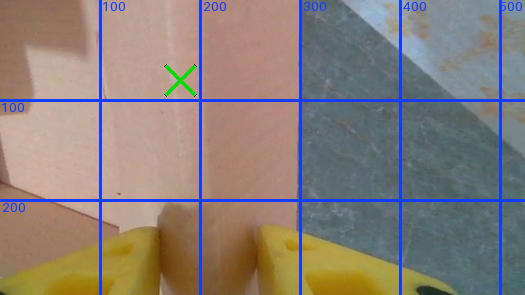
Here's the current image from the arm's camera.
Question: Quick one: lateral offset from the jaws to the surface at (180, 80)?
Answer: I'd say 5 millimetres to the left.

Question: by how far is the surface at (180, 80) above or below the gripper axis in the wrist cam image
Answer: Target offset 41 millimetres up.

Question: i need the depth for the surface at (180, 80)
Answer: Close to 74 millimetres.

